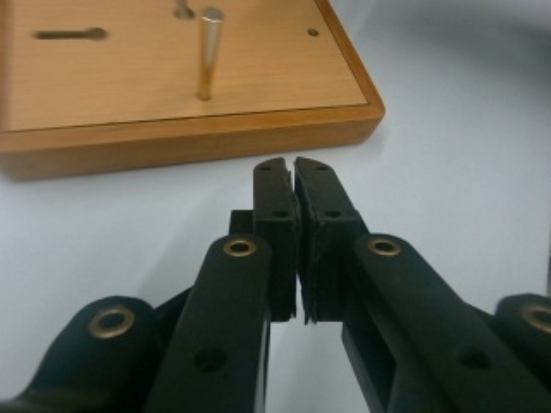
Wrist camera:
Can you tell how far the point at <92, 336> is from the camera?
around 0.056 metres

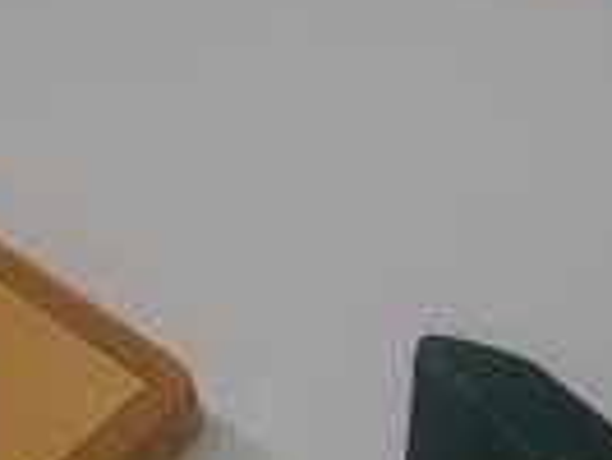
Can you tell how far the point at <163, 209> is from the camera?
around 0.322 metres

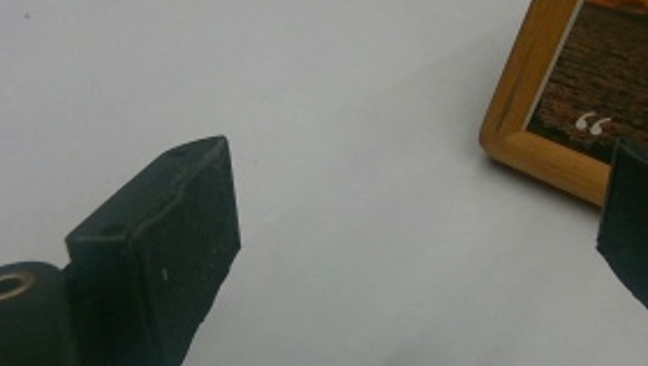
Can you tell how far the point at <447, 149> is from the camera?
around 0.205 metres

